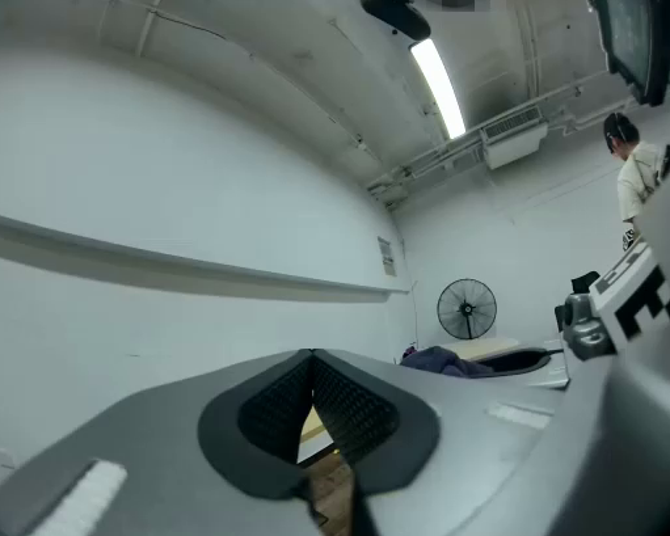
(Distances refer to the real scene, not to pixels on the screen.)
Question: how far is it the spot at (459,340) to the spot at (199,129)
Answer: roughly 366cm

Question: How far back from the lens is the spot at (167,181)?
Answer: roughly 82cm

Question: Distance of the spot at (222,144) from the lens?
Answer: roughly 118cm

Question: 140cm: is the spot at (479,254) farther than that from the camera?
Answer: yes

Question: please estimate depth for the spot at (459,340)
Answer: roughly 248cm

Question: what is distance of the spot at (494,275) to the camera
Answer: roughly 244cm

